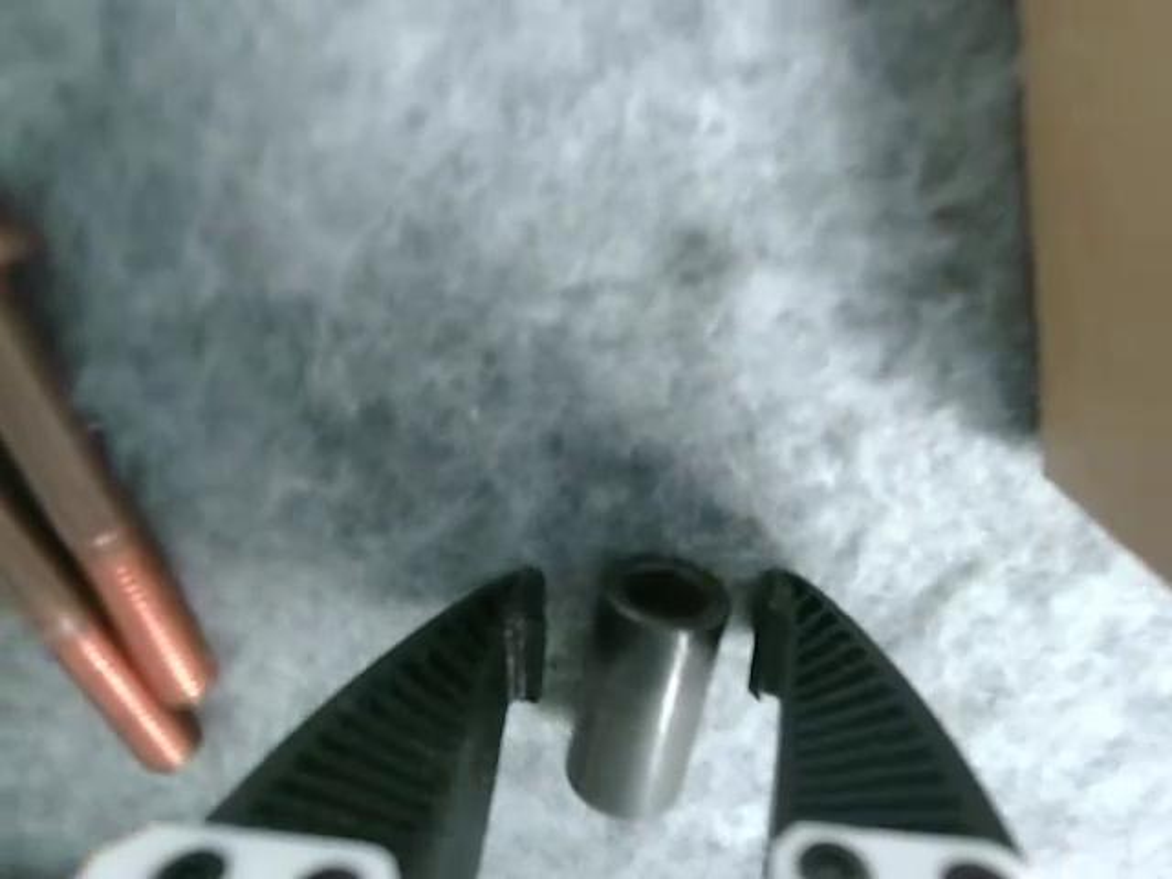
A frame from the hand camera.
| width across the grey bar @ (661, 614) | 1.5 cm. |
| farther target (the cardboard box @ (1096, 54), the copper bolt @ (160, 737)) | The copper bolt. |
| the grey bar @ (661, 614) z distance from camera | 10.5 cm. |
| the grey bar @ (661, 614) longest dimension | 3.5 cm. |
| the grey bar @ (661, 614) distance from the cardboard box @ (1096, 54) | 7.5 cm. |
